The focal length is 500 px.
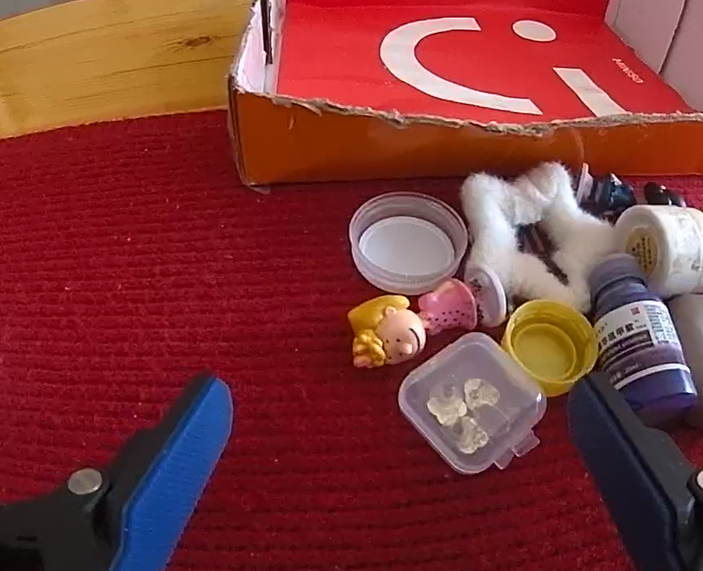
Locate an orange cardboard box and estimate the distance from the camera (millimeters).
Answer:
[481, 153], 179 millimeters

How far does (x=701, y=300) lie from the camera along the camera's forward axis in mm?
144

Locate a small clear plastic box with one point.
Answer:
(469, 402)

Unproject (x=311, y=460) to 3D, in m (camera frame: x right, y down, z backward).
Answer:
(-0.012, 0.049, -0.134)

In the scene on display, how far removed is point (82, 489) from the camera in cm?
7.1

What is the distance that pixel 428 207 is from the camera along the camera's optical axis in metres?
0.18

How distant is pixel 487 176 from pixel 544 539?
126mm

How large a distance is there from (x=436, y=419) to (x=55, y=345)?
0.13 m

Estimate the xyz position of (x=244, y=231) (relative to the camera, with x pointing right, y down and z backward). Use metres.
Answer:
(-0.041, -0.020, -0.187)

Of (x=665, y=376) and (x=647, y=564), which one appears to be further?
(x=665, y=376)

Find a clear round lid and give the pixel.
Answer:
(408, 243)

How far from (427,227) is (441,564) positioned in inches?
4.60

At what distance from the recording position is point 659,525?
63 millimetres

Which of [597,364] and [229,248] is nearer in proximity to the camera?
[597,364]

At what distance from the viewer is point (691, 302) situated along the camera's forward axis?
14.4cm

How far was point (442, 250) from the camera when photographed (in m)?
0.18

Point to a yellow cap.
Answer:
(551,345)

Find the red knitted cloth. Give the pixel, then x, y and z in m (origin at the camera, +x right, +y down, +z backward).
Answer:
(73, 267), at (-0.110, -0.005, -0.176)

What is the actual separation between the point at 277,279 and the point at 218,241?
0.098ft

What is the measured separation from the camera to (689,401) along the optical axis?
120 millimetres

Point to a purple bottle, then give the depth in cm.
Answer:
[641, 349], 12.6 cm

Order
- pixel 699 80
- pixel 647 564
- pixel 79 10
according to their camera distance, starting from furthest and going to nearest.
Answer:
pixel 79 10
pixel 699 80
pixel 647 564

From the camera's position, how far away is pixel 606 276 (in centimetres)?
15.2
